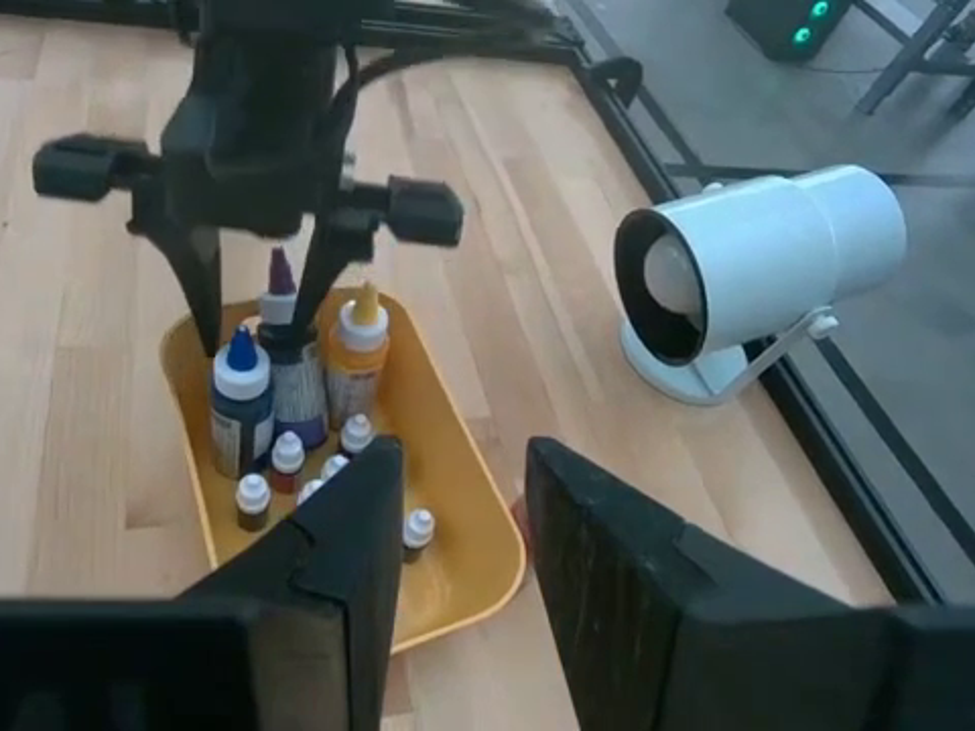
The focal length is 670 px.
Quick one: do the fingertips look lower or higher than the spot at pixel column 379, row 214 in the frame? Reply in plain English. In the frame, the fingertips appear lower than the spot at pixel column 379, row 214.
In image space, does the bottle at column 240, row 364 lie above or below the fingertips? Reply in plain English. The bottle at column 240, row 364 appears above the fingertips in the image.
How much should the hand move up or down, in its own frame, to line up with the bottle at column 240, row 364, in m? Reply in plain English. The up/down offset of the bottle at column 240, row 364 from the tool axis, in the gripper's own frame, is 0.061 m down.
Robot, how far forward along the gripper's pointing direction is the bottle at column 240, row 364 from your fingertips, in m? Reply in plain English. Only counting the approach direction, the bottle at column 240, row 364 is forward of the fingertip plane by 0.214 m.
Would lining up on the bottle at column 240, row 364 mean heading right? Nope.
